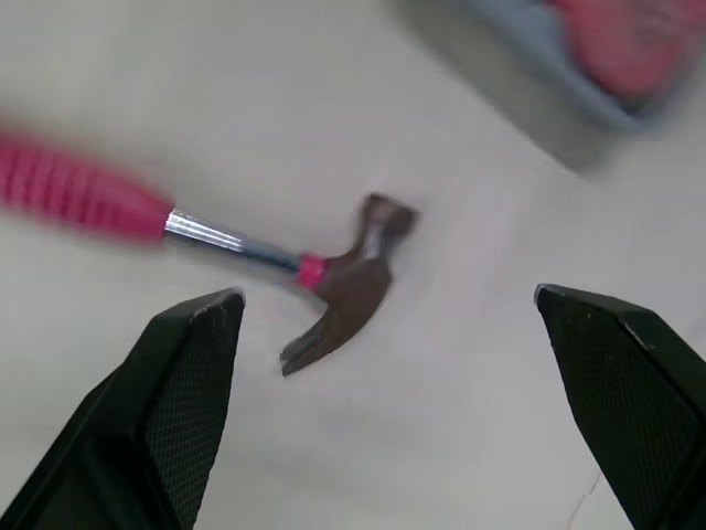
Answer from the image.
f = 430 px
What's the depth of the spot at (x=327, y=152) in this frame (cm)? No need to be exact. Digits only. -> 15
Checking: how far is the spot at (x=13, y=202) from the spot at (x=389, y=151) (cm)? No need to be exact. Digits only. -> 12
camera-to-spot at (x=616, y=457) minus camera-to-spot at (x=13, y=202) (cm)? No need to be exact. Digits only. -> -5
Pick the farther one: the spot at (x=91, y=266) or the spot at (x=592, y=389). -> spot at (x=91, y=266)
